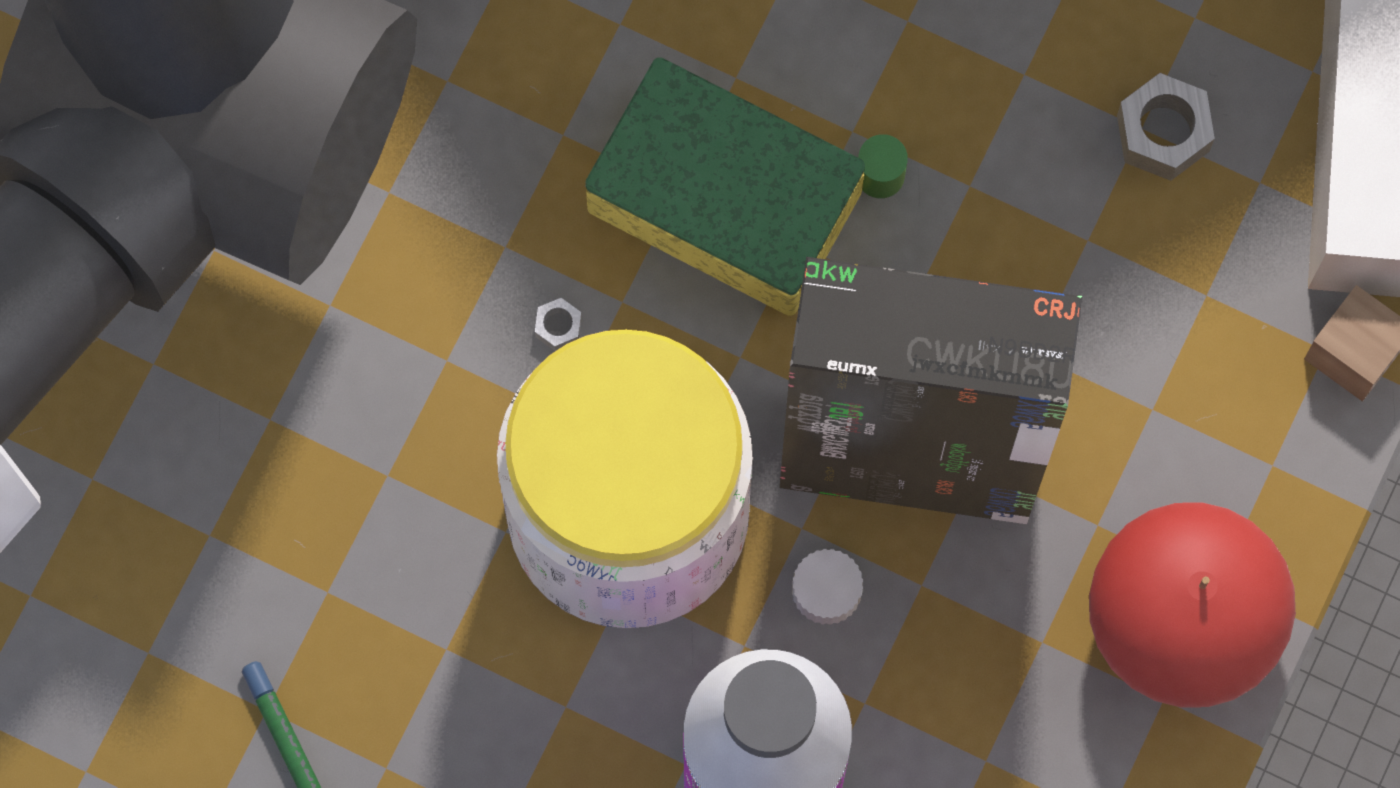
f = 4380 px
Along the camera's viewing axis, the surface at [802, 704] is 4.6 feet out.
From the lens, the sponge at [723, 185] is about 5.2 feet away.
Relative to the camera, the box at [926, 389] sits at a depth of 4.7 feet.
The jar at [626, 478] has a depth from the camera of 4.9 feet.
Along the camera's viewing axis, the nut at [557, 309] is 5.3 feet out.
